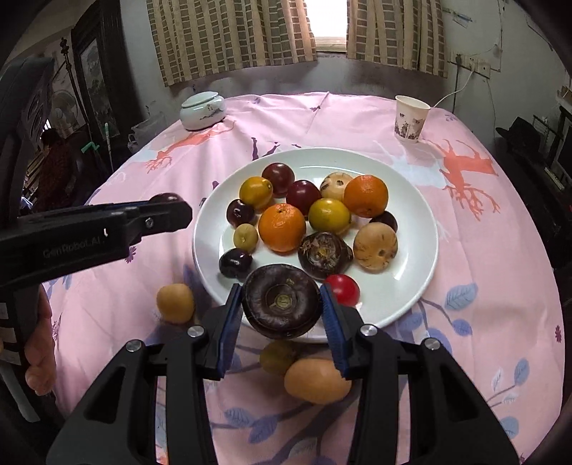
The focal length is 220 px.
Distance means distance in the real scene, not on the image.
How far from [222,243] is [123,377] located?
0.190 m

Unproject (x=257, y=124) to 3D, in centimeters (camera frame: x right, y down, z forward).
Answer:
(-6.0, -25.5, 46.5)

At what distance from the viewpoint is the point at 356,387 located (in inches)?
5.26

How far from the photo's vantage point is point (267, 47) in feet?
2.392

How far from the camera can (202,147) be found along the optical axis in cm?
42.1

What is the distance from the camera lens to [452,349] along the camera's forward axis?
0.131 metres

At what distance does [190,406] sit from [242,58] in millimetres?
1186

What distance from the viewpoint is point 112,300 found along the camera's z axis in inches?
8.07

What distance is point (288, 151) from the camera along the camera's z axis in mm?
297

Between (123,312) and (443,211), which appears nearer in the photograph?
(123,312)

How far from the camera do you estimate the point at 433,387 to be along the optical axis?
4.2 centimetres

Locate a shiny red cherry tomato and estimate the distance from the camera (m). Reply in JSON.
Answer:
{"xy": [342, 289], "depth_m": 0.158}

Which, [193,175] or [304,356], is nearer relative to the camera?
[304,356]

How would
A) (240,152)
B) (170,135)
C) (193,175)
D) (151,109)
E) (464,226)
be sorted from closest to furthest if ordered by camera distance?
(464,226) → (193,175) → (240,152) → (170,135) → (151,109)

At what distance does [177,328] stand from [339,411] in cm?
16.2

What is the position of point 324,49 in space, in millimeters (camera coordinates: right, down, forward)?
(199, -880, 764)

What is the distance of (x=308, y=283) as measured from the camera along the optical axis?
11.1 cm

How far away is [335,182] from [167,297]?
0.682ft
